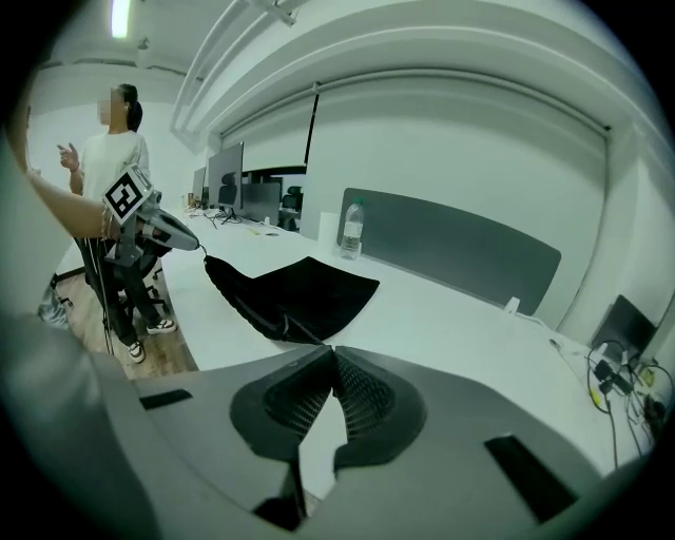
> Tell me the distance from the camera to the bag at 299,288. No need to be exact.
344 mm
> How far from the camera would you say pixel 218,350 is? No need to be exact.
177 mm
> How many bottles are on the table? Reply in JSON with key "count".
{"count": 1}
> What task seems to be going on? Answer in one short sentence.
Two grippers seem to be handling a black fabric item, perhaps a pouch, on a white table.
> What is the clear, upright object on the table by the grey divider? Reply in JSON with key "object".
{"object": "plastic bottle"}
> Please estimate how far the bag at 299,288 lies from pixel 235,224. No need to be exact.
816 mm
